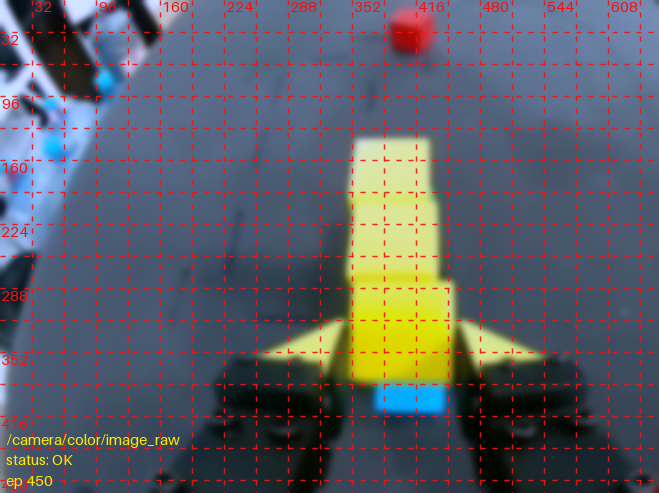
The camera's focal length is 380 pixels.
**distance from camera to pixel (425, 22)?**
10.9 inches

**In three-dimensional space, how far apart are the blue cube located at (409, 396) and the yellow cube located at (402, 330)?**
2.7 inches

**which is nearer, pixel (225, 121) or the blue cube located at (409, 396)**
The blue cube located at (409, 396)

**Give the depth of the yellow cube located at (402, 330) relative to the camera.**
4.2 inches

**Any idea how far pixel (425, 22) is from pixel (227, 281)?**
10.3 inches

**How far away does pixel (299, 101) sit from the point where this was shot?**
11.8 inches

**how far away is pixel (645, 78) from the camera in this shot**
9.4 inches

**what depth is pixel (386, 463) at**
6.8 inches

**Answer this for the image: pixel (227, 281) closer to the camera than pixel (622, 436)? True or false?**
False

